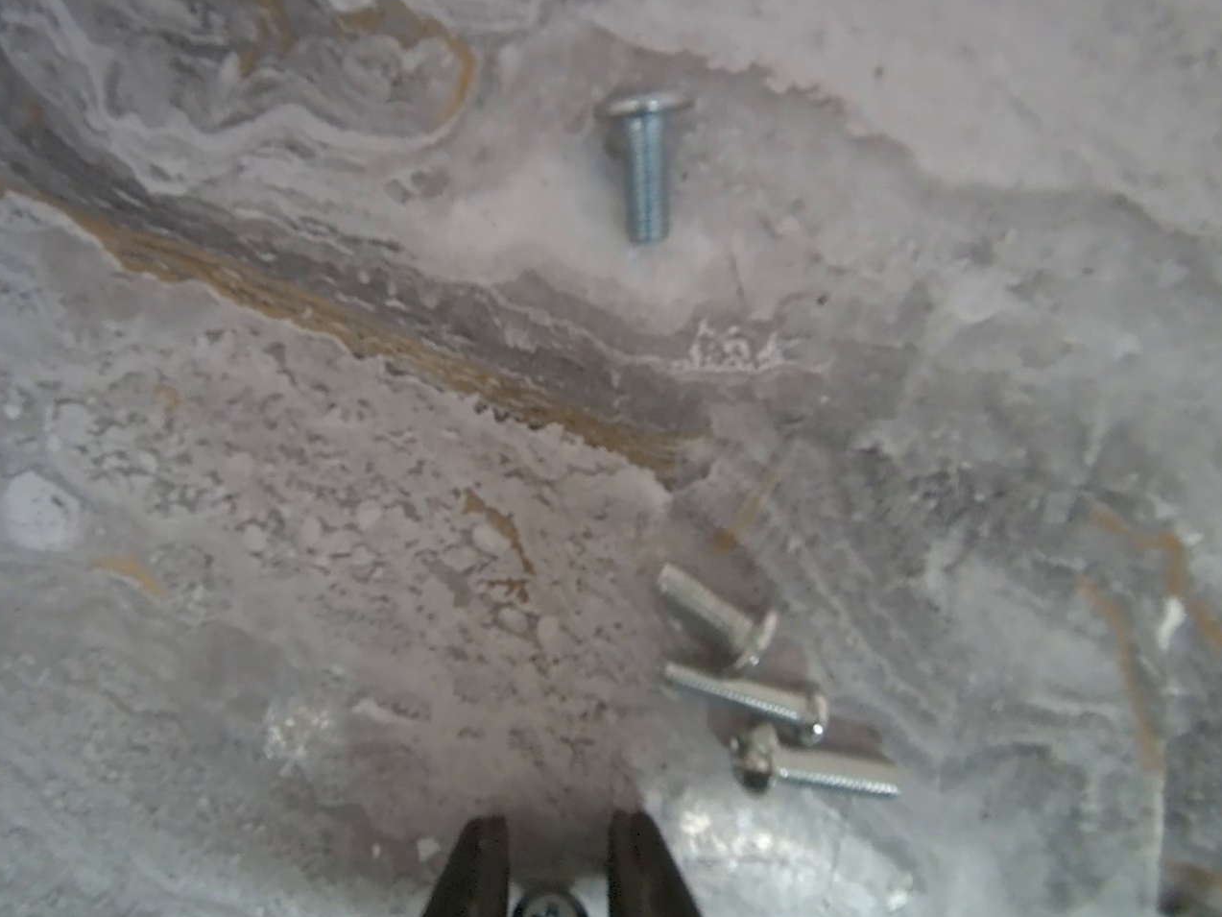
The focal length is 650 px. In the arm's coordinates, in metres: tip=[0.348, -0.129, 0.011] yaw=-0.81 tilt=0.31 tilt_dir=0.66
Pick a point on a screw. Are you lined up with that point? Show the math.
Screw: pixel (635, 112)
Where the gripper would land: (559, 837)
Offset right in the image: about 0.009 m
Offset up in the image: about 0.091 m
Image right, in the arm's axes = (cos(yaw), sin(yaw)) = (cos(-0.81), sin(-0.81)) = (0.689, -0.724)
Image up, in the arm's axes = (-sin(yaw), cos(yaw)) = (0.724, 0.689)
Move = offset right * image right + offset up * image up = 0.009 * (0.689, -0.724) + 0.091 * (0.724, 0.689) = (0.072, 0.056) m
Goal = tip + move = (0.348, -0.129) + (0.072, 0.056) = (0.420, -0.073) m
Length of the move = sqrt(0.072^2 + 0.056^2) = 0.091 m
Lined up (within 0.02 m)? 0.091 >= 0.02, so no
